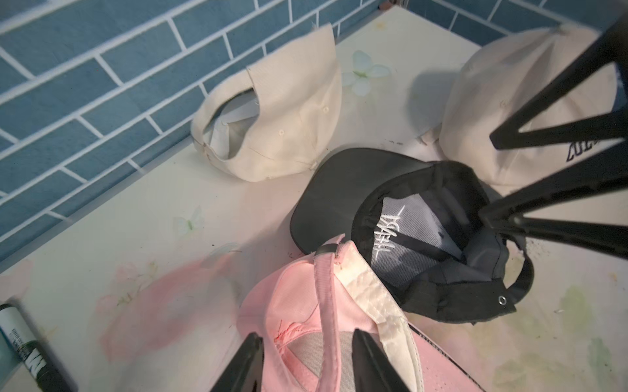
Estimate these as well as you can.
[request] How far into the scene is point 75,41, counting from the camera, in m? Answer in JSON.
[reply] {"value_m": 0.218}
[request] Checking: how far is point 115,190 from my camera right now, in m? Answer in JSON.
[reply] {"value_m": 0.327}
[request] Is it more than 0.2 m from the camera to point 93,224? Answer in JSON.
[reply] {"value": true}
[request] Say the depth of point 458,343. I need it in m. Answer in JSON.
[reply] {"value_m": 0.231}
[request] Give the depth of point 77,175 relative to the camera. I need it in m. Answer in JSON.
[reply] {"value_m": 0.289}
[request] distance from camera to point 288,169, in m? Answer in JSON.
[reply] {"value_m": 0.267}
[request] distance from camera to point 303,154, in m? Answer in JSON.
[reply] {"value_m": 0.268}
